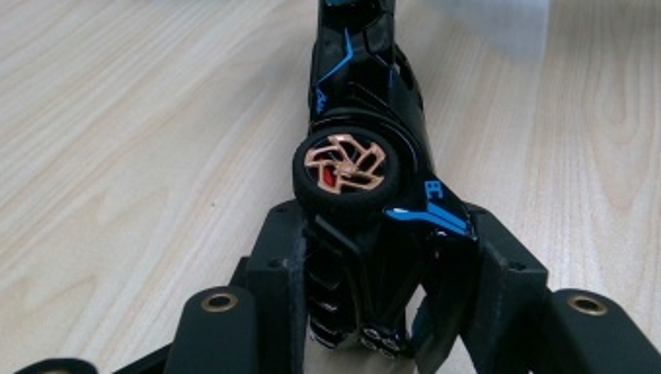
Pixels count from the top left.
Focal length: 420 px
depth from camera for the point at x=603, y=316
Its depth is about 2.4 inches.
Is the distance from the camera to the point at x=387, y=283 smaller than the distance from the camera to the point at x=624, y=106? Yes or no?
yes
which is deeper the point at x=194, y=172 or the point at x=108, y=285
The point at x=194, y=172 sits farther back.
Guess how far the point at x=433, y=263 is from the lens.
It's about 3.1 inches away.
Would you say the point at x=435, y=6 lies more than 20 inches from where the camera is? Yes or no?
no
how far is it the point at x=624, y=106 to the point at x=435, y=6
Close to 4.6 inches.
